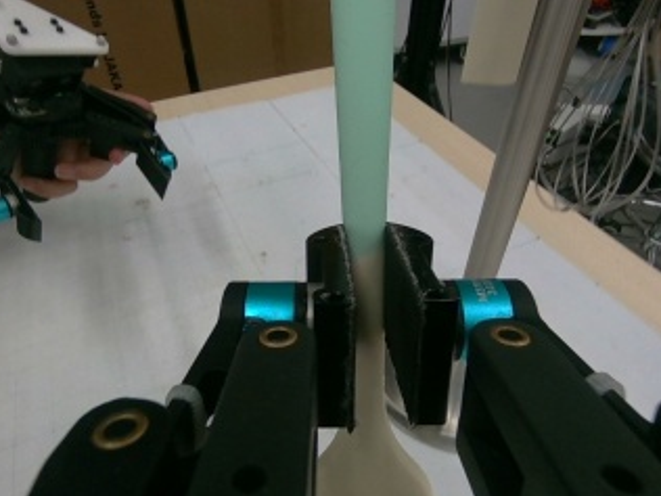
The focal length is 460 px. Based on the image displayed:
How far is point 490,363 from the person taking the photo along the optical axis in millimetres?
64

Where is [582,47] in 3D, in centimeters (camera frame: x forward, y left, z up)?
(255.6, -140.4, 112.0)

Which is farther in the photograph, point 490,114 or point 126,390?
point 490,114

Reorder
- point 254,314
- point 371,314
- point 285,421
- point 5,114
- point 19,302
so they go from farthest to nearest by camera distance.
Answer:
point 19,302 > point 5,114 > point 371,314 > point 254,314 > point 285,421

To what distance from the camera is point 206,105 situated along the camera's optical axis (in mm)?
677

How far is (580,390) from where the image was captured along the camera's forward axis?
0.06 metres

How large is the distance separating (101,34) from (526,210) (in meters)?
1.86

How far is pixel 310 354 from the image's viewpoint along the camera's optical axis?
65mm

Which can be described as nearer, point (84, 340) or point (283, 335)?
point (283, 335)

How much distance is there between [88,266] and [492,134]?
179.7 centimetres

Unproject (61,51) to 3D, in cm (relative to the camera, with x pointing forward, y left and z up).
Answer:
(28.2, 17.1, 12.5)

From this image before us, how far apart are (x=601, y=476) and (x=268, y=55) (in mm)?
2219

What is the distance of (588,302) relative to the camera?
0.38 meters

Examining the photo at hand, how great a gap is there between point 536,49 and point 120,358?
0.33 m

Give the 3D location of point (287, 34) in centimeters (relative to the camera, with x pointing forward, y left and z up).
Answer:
(203.0, 19.3, 95.7)

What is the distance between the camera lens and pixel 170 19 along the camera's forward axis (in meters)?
1.83

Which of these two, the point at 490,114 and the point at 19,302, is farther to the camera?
the point at 490,114

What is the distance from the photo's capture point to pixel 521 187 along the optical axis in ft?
0.76

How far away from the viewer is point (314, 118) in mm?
616

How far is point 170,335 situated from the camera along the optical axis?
351 millimetres

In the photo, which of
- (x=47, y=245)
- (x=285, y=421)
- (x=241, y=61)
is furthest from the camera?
(x=241, y=61)

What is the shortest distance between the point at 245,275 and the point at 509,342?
13.72 inches

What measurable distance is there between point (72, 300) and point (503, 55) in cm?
37.0
